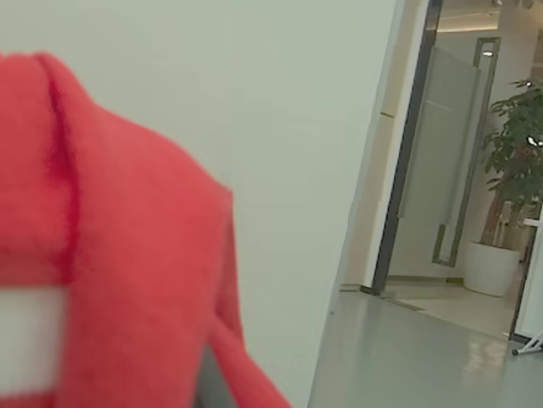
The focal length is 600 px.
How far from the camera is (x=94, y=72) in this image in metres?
0.67

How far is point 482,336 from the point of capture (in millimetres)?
3617

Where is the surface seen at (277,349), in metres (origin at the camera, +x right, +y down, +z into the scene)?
(0.007, 0.241, 1.052)

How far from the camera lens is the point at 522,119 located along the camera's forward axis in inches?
168.72

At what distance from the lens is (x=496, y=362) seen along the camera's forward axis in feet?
10.47

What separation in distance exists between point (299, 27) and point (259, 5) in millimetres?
97

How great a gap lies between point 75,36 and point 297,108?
16.54 inches

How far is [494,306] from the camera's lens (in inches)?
173.97

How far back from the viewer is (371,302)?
3831mm

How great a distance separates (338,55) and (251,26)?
213 millimetres

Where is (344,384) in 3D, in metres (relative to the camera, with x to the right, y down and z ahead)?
(0.247, 0.649, 2.378)

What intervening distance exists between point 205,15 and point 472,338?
3056 millimetres

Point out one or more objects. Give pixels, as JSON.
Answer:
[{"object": "red jersey", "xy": [12, 209]}]

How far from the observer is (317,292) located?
1115 mm

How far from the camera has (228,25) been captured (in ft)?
2.73
